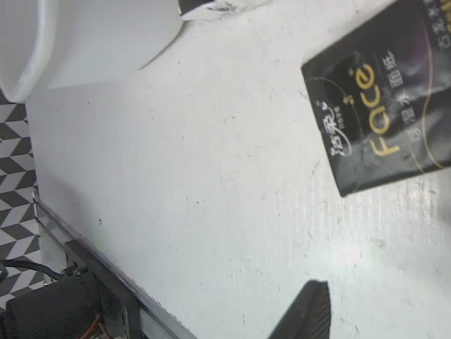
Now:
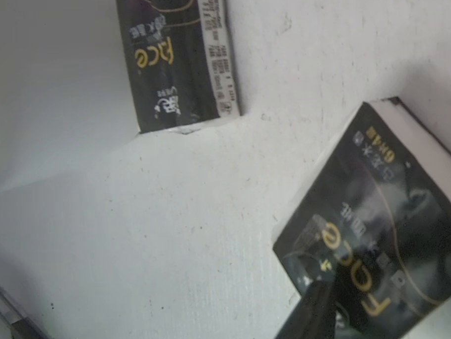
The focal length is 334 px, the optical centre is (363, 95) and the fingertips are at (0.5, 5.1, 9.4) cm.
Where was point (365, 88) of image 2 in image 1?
out of view
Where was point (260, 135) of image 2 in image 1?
[289, 14]
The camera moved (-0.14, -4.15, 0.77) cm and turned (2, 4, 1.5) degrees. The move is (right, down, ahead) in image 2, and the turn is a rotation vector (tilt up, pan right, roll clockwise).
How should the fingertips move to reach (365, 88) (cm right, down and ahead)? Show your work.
Same point in image 1: out of view, so can't triangulate
Depth ~ 10.6 cm
Right of the camera = (x - centre x) * depth / focal length = (365 - 363) * 10.6 / 334 = 0.1 cm
Down from the camera = (y - centre y) * depth / focal length = (88 - 95) * 10.6 / 334 = -0.2 cm
From the fingertips = (right, down, depth) - fingertips = (0.1, -0.2, 10.6) - (0.5, 5.1, 9.4) = (-0.4, -5.3, 1.2) cm
If I closed now, would that point be between the fingertips? no
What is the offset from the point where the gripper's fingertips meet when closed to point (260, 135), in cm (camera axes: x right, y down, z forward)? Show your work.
Same point in image 1: (289, 14)
Lens distortion: small
Corrected for the turn = (289, 14) rotated by (-2, -4, -1.5) degrees = (263, 27)
Parallax in y = 27 - 135 = -108 px
Pixels from centre = 27 - 95 = -68 px
Depth = (focal length * move down - pixels from centre * move ahead) / parallax = (334 * (-4.15) - (-68) * 0.77) / (-108) = (-1386.1 - (-52.36)) / (-108) = -1333.74 / (-108) = 12.3 cm
Right of the camera = (x - centre x) * depth / focal length = (260 - 363) * 12.3 / 334 = -3.8 cm
Down from the camera = (y - centre y) * depth / focal length = (135 - 95) * 12.3 / 334 = 1.5 cm
From the fingertips = (right, down, depth) - fingertips = (-3.8, 1.5, 12.3) - (0.5, 5.1, 9.4) = (-4.3, -3.6, 2.9) cm
If I closed now, would that point be between the fingertips? no
